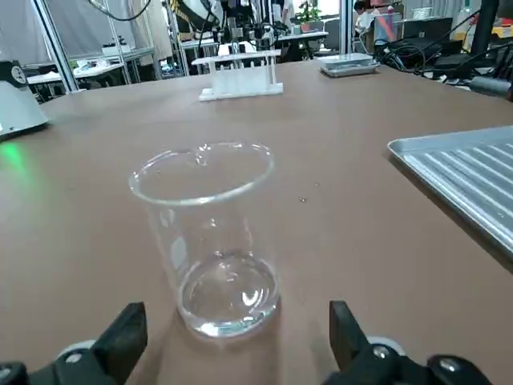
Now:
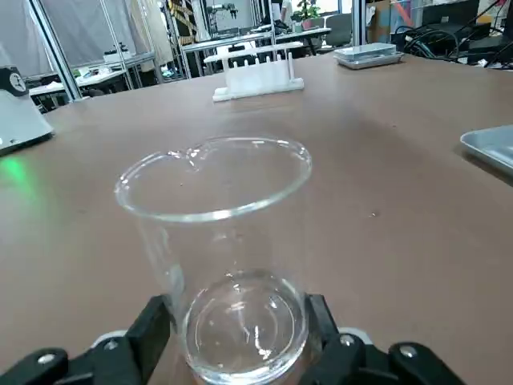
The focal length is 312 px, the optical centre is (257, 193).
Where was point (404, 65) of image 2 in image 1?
[377, 75]
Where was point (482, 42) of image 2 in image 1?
[447, 59]
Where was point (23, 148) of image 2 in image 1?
[21, 135]
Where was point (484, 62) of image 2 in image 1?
[444, 77]
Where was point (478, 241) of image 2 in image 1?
[371, 221]
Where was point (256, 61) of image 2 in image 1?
[240, 65]
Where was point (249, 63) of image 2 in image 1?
[234, 67]
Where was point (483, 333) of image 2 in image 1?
[346, 277]
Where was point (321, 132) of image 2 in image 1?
[285, 134]
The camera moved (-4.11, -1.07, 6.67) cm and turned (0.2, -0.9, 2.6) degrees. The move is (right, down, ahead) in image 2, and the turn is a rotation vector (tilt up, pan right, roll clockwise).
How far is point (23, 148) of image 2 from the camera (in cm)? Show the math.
Match in image 1: (21, 135)
Lens distortion: small
Without the rotation = (21, 135) rotated by (-0.2, 0.9, -2.6) degrees = (26, 147)
Disparity in x = 26 - 23 = 3 px, too small to triangulate
Estimated depth ≈ 65.4 cm
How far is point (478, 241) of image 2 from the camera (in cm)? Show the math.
Match in image 1: (371, 221)
Lens distortion: small
Without the rotation = (371, 221) rotated by (-0.2, 0.9, -2.6) degrees = (378, 217)
Disparity in x = 378 - 478 = -100 px
Pixels from centre = 378 - 257 = 121 px
Depth = (focal length · move right - pixels from centre · move ahead) / disparity = (312 · (-4.11) - 121 · 6.67) / (-100) = (-1282.32 - 807.07) / (-100) = -2089.39 / (-100) = 20.9 cm
